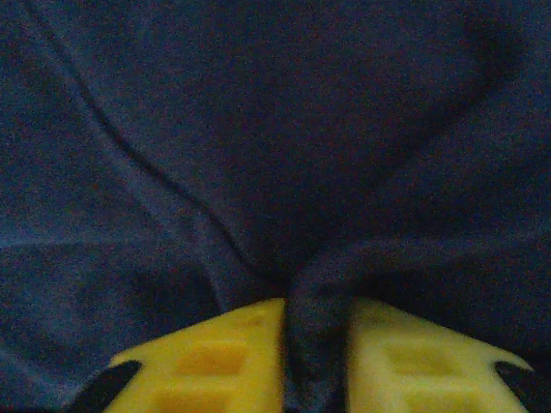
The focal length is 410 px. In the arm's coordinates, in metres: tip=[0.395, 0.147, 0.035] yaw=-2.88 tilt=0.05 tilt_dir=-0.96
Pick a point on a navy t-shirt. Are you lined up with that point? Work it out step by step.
Navy t-shirt: at (313, 80)
Where the gripper would land: (316, 318)
Offset right in the picture ~ -0.001 m
Offset up in the picture ~ 0.054 m
Picture right, in the arm's axes = (cos(yaw), sin(yaw)) = (cos(-2.88), sin(-2.88)) = (-0.966, -0.259)
Picture up, in the arm's axes = (-sin(yaw), cos(yaw)) = (0.259, -0.966)
Move = offset right * picture right + offset up * picture up = -0.001 * (-0.966, -0.259) + 0.054 * (0.259, -0.966) = (0.015, -0.052) m
New position = tip + move = (0.395, 0.147) + (0.015, -0.052) = (0.410, 0.095) m
Distance to move = sqrt(0.015**2 + (-0.052)**2) = 0.054 m
Lined up (within 0.02 m)? 0.054 >= 0.02, so no
